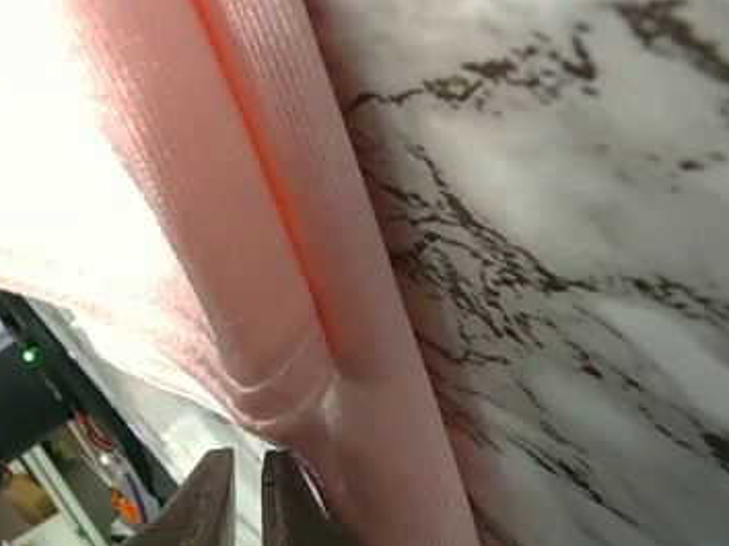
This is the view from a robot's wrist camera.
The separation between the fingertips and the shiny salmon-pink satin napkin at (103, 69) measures 93 millimeters.
